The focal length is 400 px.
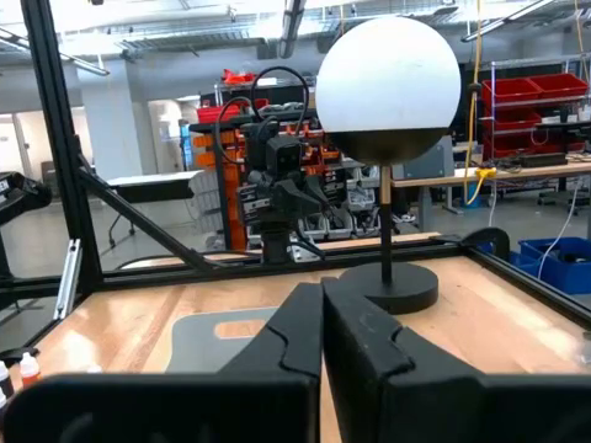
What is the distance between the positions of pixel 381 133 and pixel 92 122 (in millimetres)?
5159

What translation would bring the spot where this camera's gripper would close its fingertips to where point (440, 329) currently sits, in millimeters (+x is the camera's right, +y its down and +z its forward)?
(178, 119, 408)

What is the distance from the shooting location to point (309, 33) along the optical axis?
467.8 cm

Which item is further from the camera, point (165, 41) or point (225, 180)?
point (165, 41)

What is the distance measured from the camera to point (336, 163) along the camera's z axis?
2289 millimetres

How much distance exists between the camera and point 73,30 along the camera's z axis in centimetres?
432.2

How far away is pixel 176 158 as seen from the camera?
4.972 metres

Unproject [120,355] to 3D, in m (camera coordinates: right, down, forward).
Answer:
(-0.230, 0.175, 0.516)

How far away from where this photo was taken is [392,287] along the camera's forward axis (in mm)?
598

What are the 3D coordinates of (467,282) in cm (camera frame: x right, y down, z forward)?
(27.6, 9.8, 65.4)

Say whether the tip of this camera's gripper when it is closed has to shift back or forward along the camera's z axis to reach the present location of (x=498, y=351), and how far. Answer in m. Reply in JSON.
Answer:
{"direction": "forward", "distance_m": 0.349}

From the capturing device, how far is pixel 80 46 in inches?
181.39

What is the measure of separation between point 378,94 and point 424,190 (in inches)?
87.47

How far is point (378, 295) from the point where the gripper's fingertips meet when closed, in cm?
48.4

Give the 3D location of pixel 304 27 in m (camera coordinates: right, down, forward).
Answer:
(0.104, -2.249, 4.651)

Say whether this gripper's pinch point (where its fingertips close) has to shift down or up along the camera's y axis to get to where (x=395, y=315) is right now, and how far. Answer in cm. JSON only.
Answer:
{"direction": "down", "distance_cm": 11.2}

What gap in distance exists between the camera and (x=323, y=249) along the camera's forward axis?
84.6cm

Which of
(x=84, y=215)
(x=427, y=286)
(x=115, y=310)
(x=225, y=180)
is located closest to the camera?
(x=427, y=286)

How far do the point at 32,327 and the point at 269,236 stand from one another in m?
2.510

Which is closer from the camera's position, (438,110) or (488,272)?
(438,110)

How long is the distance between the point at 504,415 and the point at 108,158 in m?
5.439

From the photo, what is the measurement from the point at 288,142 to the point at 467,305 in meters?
0.351

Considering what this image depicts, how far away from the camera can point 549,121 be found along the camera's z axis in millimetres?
3882

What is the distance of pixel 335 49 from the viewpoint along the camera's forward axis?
21.26 inches

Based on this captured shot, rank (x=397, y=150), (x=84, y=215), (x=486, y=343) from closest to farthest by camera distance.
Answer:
(x=486, y=343)
(x=397, y=150)
(x=84, y=215)

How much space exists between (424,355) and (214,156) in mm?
2587

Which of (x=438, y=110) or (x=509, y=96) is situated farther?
(x=509, y=96)
